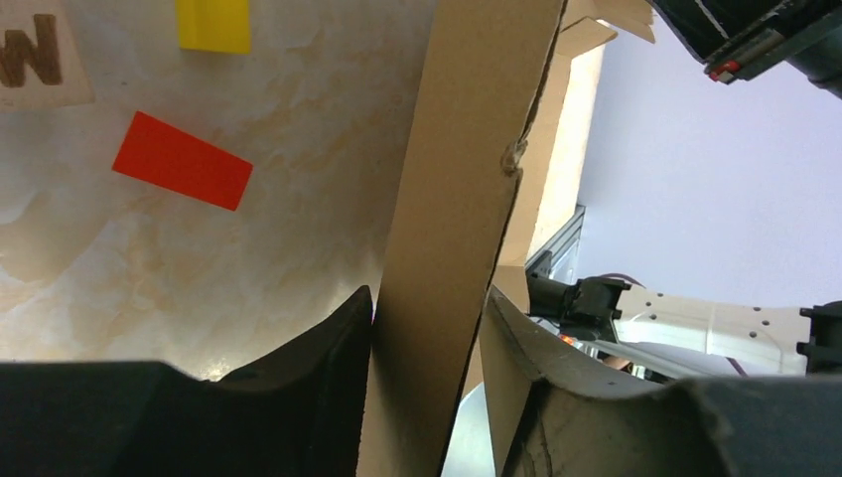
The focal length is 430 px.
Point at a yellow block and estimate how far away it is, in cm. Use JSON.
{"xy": [214, 30], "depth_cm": 17.7}
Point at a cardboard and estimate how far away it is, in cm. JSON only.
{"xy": [45, 83], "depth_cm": 12.2}
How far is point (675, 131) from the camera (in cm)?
74.6
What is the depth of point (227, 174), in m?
0.193
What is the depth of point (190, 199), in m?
0.196
